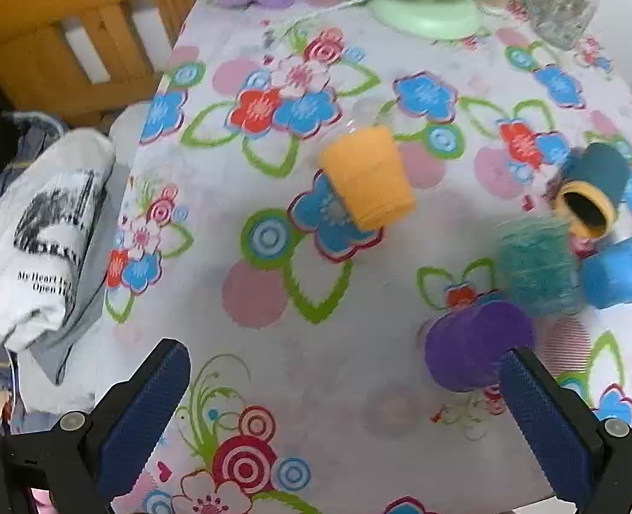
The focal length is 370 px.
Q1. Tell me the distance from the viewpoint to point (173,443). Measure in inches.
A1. 10.6 inches

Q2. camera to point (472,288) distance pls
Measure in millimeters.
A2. 309 millimeters

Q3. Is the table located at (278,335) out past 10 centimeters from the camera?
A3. yep

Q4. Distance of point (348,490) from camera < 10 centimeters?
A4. nope

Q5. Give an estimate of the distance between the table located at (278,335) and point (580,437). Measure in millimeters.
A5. 258 millimeters

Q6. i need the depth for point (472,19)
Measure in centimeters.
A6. 42.4 centimeters

